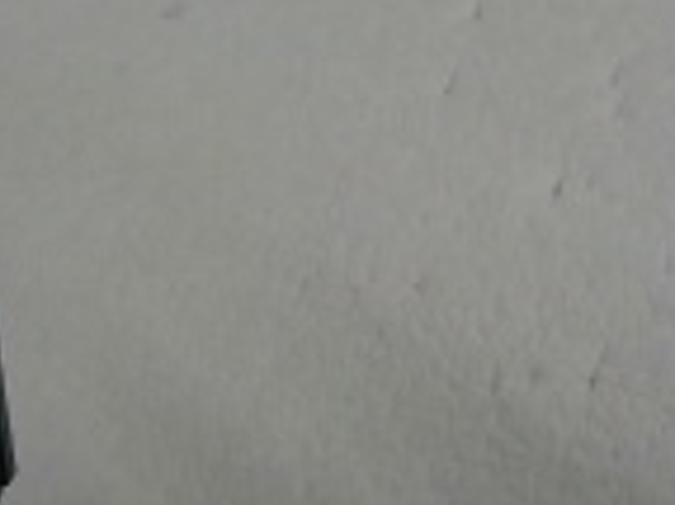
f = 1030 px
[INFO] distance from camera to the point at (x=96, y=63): 186 mm
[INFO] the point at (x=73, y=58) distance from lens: 187 mm
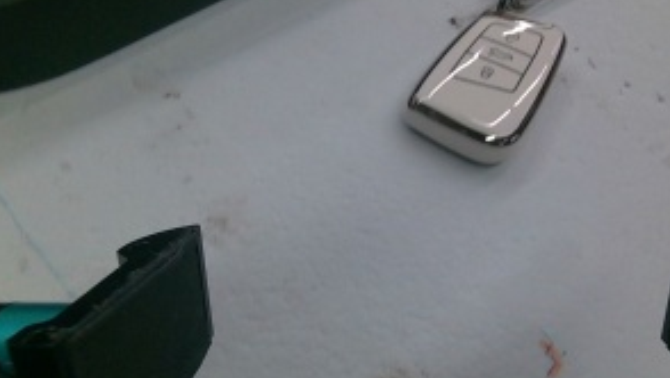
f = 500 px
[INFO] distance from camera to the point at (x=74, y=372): 60 mm
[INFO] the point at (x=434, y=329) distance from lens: 141 mm
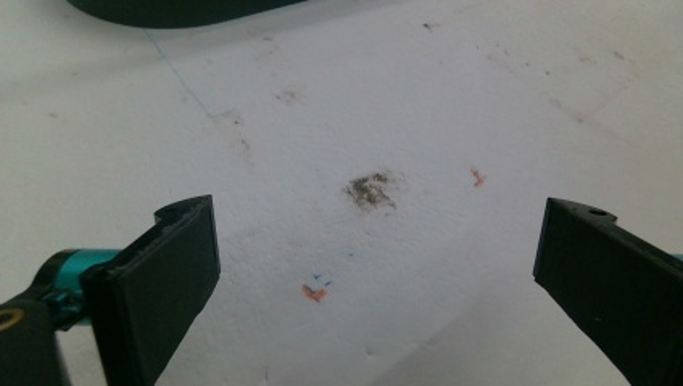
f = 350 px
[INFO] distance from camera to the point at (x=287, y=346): 120 mm
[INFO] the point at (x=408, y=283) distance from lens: 138 mm
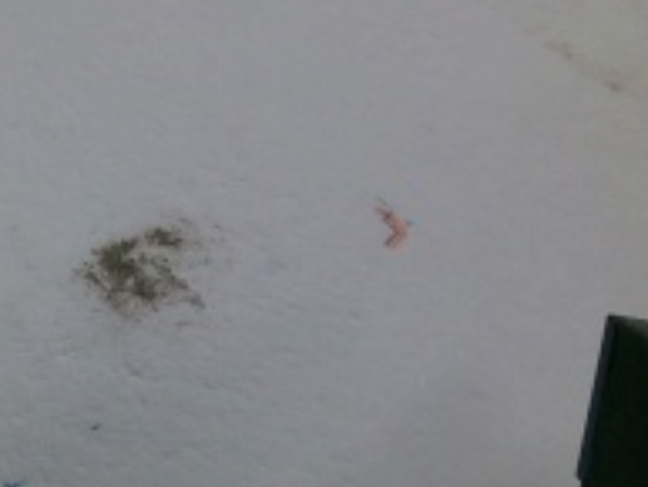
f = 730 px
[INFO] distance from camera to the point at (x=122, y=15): 185 mm
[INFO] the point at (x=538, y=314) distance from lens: 160 mm
